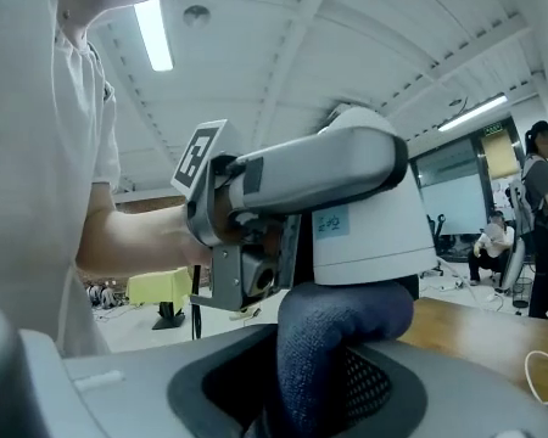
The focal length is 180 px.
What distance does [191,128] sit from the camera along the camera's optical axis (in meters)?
2.886

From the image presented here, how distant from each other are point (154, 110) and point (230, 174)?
315.6 centimetres

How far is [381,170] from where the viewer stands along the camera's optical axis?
0.225 ft

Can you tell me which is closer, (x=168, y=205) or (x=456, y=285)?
(x=456, y=285)

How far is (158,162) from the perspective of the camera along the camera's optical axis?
373.5 cm

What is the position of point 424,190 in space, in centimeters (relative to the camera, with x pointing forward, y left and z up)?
(351.3, -353.1, 76.8)

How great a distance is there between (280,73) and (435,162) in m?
3.837

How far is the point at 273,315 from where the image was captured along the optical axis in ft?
7.393

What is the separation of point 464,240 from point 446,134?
2.320m

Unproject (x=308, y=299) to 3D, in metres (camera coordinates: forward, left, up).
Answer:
(0.079, -0.015, -0.038)

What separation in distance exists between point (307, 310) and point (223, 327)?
2.425 metres

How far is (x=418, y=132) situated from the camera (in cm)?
296.2

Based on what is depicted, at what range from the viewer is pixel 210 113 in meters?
2.611

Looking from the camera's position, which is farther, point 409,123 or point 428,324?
point 409,123

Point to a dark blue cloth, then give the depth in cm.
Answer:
[320,381], 6.6 cm

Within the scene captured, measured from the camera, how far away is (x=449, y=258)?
8.873 feet

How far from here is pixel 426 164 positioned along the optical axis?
11.155 ft
